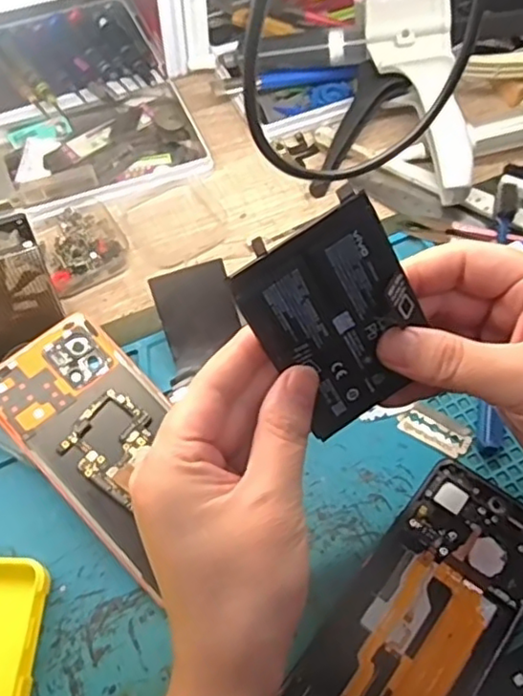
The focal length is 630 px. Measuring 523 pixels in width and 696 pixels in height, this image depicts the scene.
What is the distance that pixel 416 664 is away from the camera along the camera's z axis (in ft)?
0.979

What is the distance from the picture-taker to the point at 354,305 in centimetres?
26.0

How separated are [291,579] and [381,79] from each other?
370mm

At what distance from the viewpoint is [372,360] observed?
0.890ft

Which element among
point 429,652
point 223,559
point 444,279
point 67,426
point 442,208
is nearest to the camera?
point 223,559

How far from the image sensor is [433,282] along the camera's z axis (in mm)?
271

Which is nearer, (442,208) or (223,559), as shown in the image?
(223,559)

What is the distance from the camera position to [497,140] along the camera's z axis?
0.474 m

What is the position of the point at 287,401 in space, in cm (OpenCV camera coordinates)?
(1.0, 2.1, 25.1)

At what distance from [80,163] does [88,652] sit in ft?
1.082

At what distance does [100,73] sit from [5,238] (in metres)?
0.220

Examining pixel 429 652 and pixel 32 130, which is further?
pixel 32 130

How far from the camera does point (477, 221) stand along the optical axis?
17.70 inches

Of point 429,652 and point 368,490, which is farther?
point 368,490

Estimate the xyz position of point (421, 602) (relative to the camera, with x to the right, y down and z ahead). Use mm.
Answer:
(81, 129, 314)

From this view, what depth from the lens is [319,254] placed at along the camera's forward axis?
250mm

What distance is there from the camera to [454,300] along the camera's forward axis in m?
0.280

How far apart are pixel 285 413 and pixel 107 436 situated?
132mm

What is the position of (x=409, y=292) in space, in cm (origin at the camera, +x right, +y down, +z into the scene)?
(6.1, -2.3, 26.5)

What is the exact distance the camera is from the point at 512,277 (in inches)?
10.34

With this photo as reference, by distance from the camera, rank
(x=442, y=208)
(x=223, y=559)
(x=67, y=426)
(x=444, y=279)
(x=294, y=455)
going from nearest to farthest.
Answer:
(x=223, y=559)
(x=294, y=455)
(x=444, y=279)
(x=67, y=426)
(x=442, y=208)

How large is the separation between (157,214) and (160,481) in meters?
0.270

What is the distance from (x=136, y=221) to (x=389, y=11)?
9.00 inches
